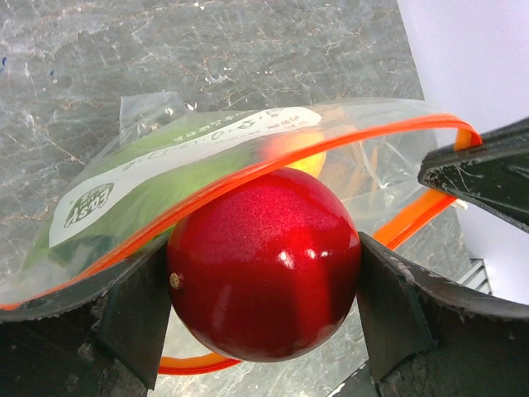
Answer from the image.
Planning a pinch grasp on the glossy red fruit at pixel x=263, y=260: how wide is it? A rough figure will do. Roughly 7 centimeters.
what depth is the glossy red fruit at pixel x=263, y=260 at
A rough figure will do. 10 centimeters, roughly.
